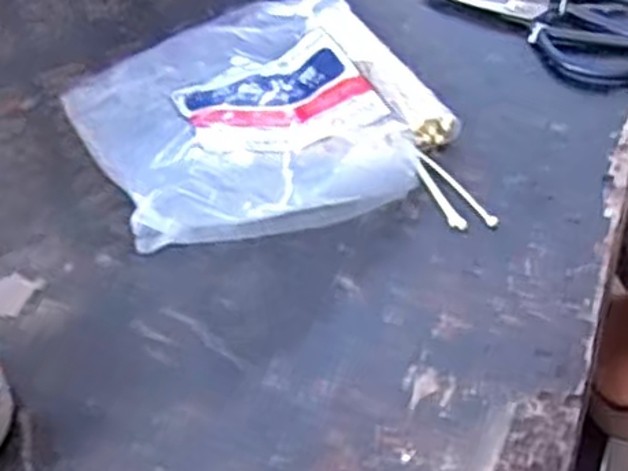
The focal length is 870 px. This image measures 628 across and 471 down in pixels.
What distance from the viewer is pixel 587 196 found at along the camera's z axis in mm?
491

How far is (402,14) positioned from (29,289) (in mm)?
311

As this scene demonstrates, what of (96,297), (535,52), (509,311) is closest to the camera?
(509,311)

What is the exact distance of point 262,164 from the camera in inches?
20.58

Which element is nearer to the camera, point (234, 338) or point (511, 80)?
point (234, 338)

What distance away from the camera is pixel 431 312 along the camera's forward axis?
1.531ft

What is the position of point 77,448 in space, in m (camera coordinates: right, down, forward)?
(-0.106, 0.099, 0.468)

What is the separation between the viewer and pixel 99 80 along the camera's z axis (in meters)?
0.67

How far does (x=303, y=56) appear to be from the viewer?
61.2 centimetres

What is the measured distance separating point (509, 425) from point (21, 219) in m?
0.34

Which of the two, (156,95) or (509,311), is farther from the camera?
(156,95)

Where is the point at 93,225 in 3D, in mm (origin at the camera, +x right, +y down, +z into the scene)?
(-125, -9, 573)

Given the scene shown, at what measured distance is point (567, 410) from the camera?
1.338 ft

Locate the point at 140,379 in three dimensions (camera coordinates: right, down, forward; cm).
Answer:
(-8.2, 7.1, 48.7)

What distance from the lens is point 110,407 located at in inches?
18.89

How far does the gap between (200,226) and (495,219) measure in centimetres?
16.1

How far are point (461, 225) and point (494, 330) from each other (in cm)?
7.5

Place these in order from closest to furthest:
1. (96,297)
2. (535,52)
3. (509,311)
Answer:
1. (509,311)
2. (96,297)
3. (535,52)

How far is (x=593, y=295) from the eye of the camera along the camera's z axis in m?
0.45

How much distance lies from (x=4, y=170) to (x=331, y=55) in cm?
22.2

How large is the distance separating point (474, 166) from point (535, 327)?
0.417ft

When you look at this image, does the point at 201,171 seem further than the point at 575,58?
No

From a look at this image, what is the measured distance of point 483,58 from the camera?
601 mm
